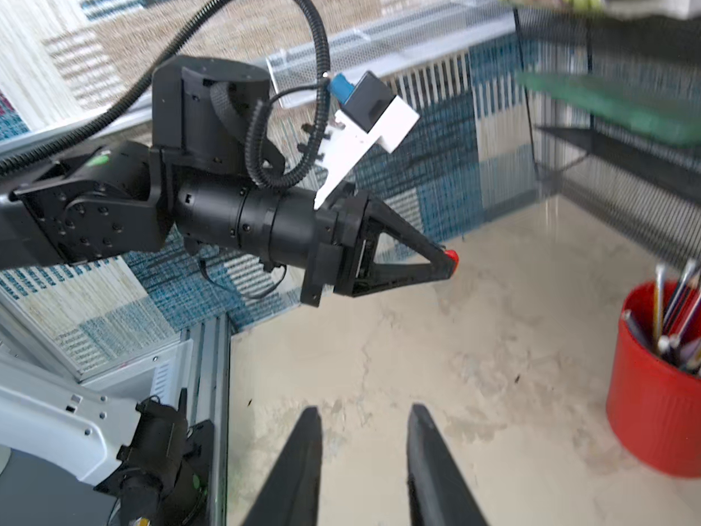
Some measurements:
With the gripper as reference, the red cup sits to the right.
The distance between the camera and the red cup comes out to 336 mm.
